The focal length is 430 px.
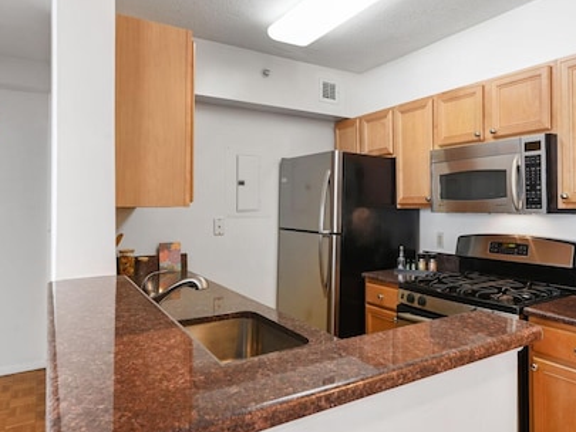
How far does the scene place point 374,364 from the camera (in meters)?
0.81

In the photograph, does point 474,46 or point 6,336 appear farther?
point 6,336

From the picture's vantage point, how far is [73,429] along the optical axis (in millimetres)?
572

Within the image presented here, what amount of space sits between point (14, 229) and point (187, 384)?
11.6 ft

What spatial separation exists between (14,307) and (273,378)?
3.64 m

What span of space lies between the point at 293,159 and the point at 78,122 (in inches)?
78.1

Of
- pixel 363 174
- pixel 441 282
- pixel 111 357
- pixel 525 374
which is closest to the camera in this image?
pixel 111 357

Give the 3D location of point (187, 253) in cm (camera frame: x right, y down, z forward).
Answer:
(-73, 27, 321)

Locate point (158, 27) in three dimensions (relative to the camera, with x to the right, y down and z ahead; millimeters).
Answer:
(-542, -796, 1811)

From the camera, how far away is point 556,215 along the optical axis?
240 cm

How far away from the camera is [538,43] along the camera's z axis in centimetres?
235

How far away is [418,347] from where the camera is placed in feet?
2.94

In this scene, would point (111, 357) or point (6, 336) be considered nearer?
point (111, 357)

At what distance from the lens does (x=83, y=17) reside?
60.3 inches

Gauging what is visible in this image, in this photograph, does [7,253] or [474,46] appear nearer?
[474,46]

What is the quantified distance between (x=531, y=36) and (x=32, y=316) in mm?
4147

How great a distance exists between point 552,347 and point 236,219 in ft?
7.37

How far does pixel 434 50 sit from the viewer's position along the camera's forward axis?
115 inches

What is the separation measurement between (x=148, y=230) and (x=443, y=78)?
7.58 feet

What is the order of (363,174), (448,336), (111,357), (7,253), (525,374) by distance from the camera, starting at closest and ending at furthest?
(111,357), (448,336), (525,374), (363,174), (7,253)

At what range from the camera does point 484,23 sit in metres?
2.61

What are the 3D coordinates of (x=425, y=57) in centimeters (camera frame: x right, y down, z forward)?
(99, -114, 300)

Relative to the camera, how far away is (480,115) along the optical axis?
2.51 metres
